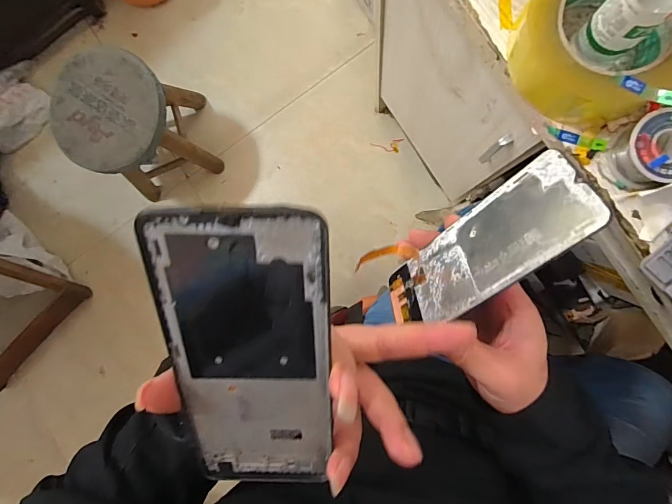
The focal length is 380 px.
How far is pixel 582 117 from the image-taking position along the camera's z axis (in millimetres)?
307

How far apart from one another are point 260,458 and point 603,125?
1.157ft

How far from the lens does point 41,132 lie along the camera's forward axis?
1.193 meters

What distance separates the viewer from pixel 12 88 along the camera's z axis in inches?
44.52

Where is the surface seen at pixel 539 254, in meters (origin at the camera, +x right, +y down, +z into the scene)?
(0.120, 0.001, 0.224)

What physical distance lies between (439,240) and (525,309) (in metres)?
0.077

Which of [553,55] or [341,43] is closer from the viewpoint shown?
[553,55]

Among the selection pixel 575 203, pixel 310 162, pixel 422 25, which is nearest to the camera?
pixel 575 203

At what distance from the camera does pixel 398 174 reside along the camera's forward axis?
1.035 metres

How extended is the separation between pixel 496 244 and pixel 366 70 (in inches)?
37.51

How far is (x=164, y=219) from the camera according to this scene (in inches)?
5.67

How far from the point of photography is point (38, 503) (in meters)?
0.288

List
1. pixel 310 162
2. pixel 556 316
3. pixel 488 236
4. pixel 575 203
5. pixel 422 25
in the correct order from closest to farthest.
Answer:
pixel 575 203 < pixel 488 236 < pixel 422 25 < pixel 556 316 < pixel 310 162

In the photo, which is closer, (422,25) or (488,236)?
(488,236)

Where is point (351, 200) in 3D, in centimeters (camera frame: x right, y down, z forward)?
(4.1, -14.0, 103.8)

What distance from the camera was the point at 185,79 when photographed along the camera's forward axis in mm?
1128

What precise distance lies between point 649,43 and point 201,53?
1143 millimetres

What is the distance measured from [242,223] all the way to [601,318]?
0.895 m

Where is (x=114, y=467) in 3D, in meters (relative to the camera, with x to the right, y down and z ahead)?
(-0.165, 0.161, 0.284)

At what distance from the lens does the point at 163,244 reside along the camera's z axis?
14.9cm

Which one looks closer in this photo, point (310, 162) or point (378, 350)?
point (378, 350)

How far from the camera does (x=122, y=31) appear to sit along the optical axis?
118.1 cm

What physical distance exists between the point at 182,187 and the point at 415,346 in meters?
1.083
